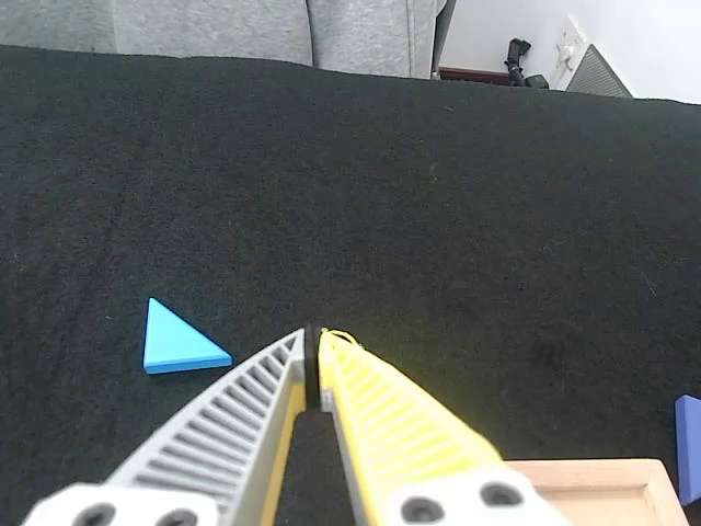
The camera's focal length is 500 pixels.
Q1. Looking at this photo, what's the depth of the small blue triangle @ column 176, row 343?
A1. 204 millimeters.

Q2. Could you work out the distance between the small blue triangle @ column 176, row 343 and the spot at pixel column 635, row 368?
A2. ~201 millimeters

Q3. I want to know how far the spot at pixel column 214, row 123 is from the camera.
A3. Approximately 307 millimeters.

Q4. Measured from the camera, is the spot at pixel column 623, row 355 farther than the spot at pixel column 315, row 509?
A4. yes

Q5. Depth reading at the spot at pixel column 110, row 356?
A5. The depth is 205 millimeters.

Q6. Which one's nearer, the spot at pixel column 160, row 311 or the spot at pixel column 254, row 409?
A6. That's the spot at pixel column 254, row 409.

